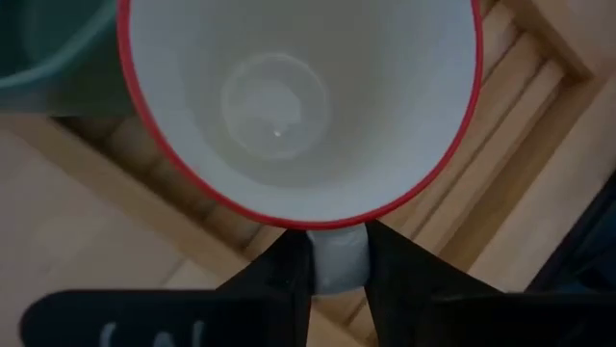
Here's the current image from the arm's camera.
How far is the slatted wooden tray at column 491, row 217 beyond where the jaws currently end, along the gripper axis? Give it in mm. 73 millimeters.
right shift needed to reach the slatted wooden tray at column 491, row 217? Yep.
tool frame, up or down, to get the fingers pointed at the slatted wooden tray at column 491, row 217 Down.
